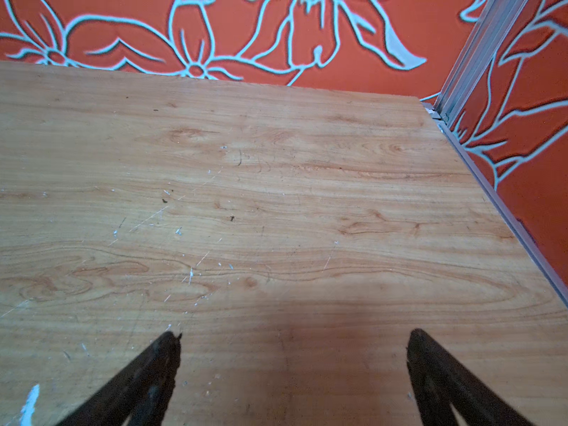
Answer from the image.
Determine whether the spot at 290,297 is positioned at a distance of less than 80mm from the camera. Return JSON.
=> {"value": false}
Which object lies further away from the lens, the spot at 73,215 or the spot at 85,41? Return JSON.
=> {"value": "spot at 85,41"}
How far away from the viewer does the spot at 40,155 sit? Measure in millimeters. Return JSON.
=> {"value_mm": 266}
